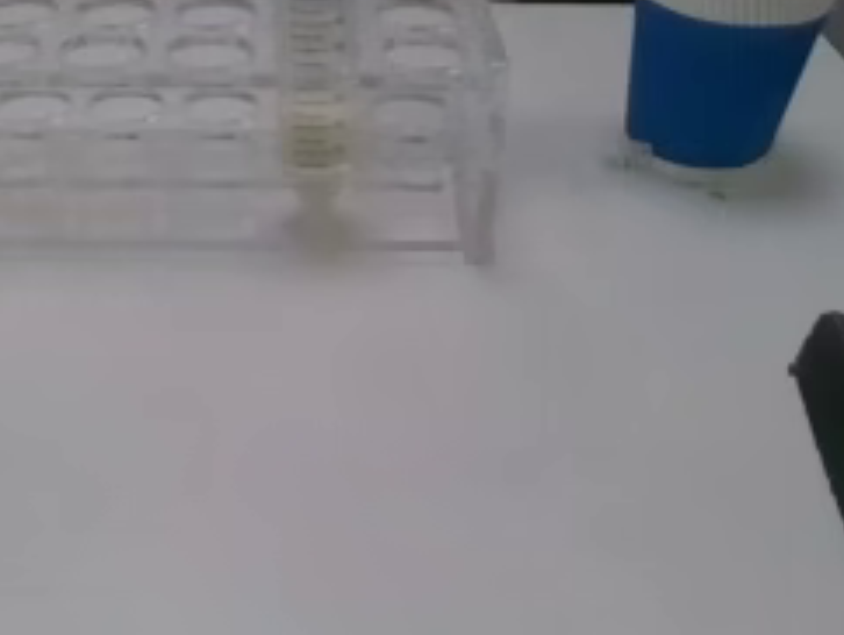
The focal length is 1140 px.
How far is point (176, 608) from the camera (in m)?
0.293
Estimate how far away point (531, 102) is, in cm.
51.3
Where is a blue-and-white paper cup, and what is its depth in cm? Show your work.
Pixel: (706, 57)
Opposite edges: (636, 30), (813, 42)
Size in pixels = √((813 - 636)² + (42 - 30)²) = 177 px
True size ≈ 6.3 cm
Distance from the camera = focal length · true size / size in pixels = 1140 · 6.3 / 177 = 40.6 cm
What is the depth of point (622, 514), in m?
0.316
